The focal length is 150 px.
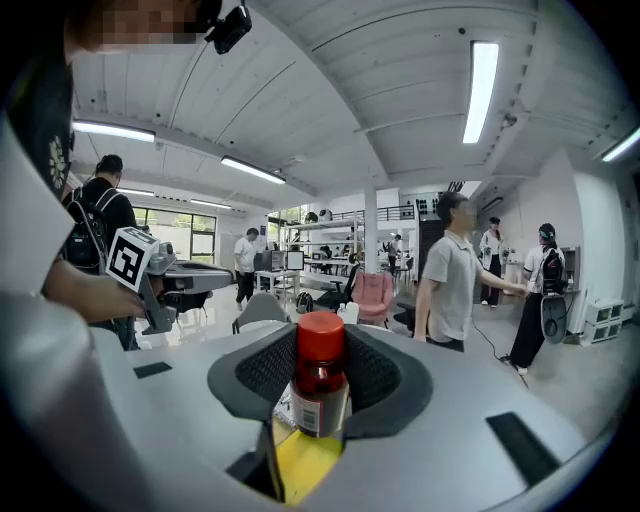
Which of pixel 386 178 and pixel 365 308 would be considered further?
pixel 386 178

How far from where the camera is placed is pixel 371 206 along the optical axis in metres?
3.12

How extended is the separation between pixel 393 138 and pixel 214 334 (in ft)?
13.22

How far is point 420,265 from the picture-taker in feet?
13.89

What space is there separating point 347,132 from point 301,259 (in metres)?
2.61

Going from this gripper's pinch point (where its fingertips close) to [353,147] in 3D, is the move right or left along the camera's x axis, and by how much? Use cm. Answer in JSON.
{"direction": "right", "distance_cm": 53.8}

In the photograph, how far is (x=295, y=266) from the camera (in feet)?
11.21

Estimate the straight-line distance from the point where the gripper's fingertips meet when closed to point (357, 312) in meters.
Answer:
1.02

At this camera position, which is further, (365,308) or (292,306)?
(292,306)

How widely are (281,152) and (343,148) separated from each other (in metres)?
1.06

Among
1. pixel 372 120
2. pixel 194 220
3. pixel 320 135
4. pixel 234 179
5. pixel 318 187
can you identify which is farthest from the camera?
pixel 194 220

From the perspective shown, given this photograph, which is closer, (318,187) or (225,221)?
(318,187)

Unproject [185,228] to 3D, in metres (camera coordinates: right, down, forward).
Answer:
(-4.871, -0.845, 4.356)

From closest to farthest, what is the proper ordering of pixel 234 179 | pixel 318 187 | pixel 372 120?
pixel 372 120 → pixel 234 179 → pixel 318 187

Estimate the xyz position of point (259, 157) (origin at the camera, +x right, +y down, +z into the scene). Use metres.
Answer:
(-1.126, -1.742, 2.415)

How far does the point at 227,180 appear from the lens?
3.19m

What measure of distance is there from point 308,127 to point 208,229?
17.103 ft

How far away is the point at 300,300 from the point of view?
290.3 cm

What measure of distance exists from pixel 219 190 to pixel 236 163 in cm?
234.7

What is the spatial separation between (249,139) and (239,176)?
139.6 cm

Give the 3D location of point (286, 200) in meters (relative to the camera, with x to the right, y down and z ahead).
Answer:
(-1.101, -1.661, 4.674)

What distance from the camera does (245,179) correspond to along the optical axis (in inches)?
126.49

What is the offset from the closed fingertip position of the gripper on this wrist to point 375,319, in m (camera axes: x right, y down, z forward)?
(0.853, 0.991, 2.040)

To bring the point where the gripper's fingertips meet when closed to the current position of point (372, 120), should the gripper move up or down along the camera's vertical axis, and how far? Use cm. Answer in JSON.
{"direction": "up", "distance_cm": 174.1}

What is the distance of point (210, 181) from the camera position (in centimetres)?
312.5

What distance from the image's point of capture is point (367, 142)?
173.2cm

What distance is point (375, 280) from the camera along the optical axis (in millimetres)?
2620
